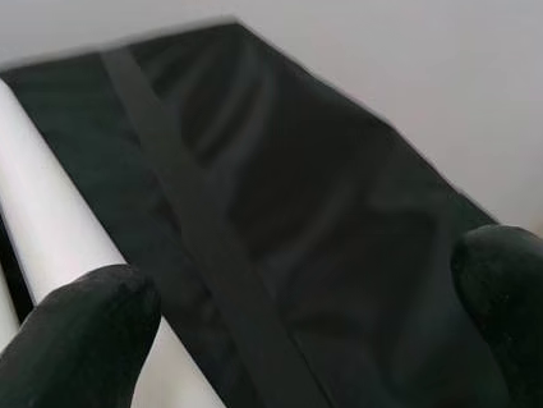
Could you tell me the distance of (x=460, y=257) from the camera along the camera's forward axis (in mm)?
101

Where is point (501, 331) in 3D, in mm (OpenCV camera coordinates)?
(38, 21, 85)

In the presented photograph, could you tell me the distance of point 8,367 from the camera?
65 mm

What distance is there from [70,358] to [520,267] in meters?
0.069

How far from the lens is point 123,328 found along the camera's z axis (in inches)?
3.23

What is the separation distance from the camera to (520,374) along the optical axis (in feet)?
0.260

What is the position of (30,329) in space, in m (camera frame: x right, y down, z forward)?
(-0.035, 0.018, 0.073)

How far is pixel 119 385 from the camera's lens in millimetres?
80

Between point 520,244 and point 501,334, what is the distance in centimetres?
1.6

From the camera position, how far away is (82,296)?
0.262 feet

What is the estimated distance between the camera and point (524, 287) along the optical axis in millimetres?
79

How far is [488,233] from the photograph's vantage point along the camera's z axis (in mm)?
97

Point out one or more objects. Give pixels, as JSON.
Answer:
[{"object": "loose legs", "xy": [19, 198]}]
